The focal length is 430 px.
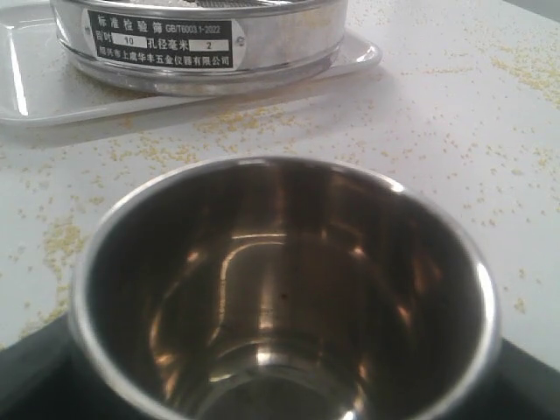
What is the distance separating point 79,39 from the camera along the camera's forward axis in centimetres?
25.3

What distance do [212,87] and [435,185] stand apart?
138 mm

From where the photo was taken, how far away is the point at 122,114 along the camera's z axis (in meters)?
0.260

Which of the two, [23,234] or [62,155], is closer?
[23,234]

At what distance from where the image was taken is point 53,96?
27.2cm

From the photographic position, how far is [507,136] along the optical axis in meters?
0.261

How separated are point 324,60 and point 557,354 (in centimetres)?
21.2

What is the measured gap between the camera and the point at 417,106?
28.7cm

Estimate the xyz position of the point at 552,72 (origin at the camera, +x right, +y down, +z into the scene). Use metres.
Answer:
(0.212, -0.092, 0.337)

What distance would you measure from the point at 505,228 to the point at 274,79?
0.153 meters

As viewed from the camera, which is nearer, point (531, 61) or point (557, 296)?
point (557, 296)

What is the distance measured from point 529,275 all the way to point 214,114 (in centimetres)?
18.6

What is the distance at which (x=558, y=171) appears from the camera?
237mm

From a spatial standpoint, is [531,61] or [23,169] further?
[531,61]

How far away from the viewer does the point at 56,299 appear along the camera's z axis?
160 mm

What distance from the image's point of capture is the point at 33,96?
0.271m

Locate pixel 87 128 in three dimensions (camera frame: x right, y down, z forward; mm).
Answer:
(-109, -36, 249)
